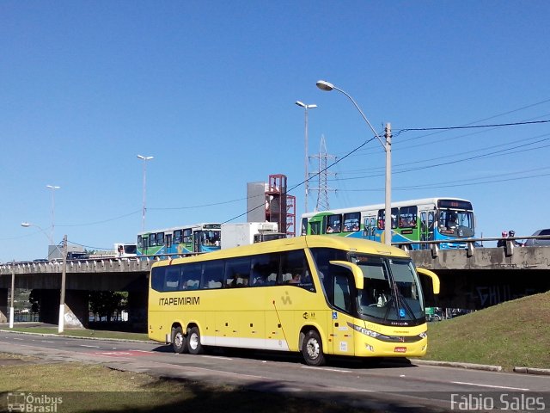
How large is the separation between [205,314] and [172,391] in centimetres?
1180

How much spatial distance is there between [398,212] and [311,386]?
25.2 m

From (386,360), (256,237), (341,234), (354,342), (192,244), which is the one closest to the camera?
(354,342)

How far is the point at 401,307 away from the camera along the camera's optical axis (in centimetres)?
1762

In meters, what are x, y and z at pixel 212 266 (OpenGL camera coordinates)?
(-2.20, -2.11, -23.69)

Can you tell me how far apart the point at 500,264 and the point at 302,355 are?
9623 mm

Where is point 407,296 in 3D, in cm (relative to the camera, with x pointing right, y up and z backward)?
(356, -240, -1794)

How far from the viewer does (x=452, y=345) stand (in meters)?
20.2

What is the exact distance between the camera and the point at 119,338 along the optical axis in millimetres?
37656

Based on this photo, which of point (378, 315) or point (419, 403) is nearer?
point (419, 403)

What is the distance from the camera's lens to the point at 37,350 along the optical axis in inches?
1035

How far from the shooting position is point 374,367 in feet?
60.2

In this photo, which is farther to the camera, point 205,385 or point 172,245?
point 172,245

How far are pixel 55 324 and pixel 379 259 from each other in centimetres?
6845

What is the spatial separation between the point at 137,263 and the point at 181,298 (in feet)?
88.4

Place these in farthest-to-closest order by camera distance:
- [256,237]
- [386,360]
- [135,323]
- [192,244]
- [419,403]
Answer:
1. [135,323]
2. [192,244]
3. [256,237]
4. [386,360]
5. [419,403]

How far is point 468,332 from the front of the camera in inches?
825

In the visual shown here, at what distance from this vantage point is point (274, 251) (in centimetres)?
2064

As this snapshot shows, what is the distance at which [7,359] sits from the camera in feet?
68.3

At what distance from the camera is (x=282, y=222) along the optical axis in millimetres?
63406

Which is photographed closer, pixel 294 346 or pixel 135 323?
pixel 294 346

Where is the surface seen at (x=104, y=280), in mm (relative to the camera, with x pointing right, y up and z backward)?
(-15032, -6475, -59031)

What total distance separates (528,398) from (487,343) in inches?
313
